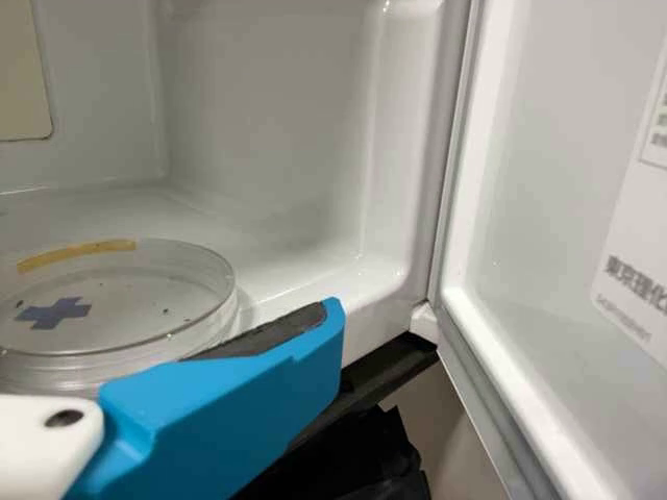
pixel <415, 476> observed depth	0.23 meters
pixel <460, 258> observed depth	0.23 meters
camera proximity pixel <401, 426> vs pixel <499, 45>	Pixel <499, 45>
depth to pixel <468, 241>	0.23 meters
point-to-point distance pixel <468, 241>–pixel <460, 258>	0.01 meters
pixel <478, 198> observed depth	0.22 meters
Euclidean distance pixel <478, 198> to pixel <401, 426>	0.13 meters
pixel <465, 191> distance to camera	0.22 meters
